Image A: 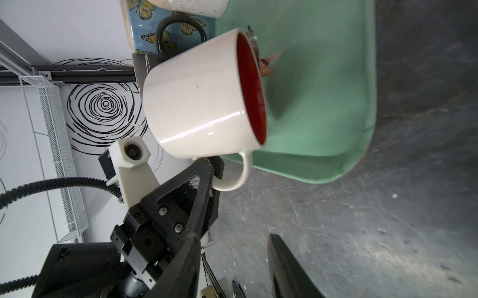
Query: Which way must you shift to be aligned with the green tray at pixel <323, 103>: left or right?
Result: Right.
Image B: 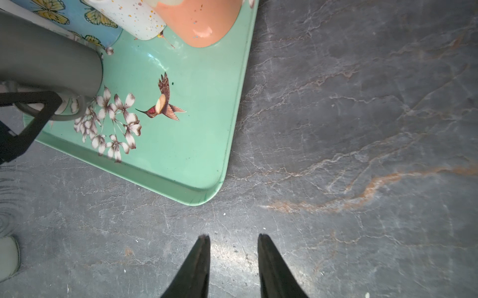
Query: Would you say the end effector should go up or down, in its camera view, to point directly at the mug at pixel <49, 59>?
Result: Up.
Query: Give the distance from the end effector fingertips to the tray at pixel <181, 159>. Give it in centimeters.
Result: 13.9 centimeters.
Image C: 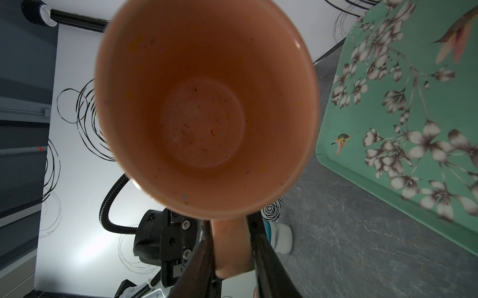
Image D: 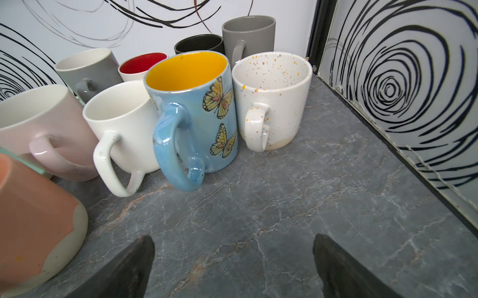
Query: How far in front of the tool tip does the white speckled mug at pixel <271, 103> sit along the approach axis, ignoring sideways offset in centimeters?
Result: 10.9 centimeters.
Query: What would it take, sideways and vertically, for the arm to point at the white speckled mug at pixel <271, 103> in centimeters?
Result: Right 3.7 centimeters, then up 5.0 centimeters.
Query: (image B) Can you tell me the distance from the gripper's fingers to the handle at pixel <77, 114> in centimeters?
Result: 33.1 centimeters.
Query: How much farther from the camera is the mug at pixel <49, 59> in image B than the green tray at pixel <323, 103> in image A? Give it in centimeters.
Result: 9.4 centimeters.
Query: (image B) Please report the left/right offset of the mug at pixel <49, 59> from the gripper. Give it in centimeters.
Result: Left 23.9 centimeters.
